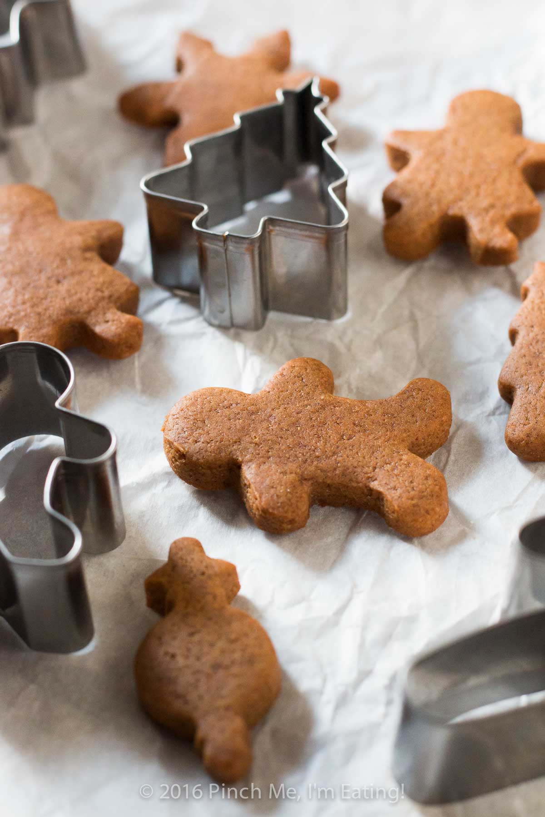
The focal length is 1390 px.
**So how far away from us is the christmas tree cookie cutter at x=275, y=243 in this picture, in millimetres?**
302 mm.

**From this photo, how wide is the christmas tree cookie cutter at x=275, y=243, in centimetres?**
4.8 cm.

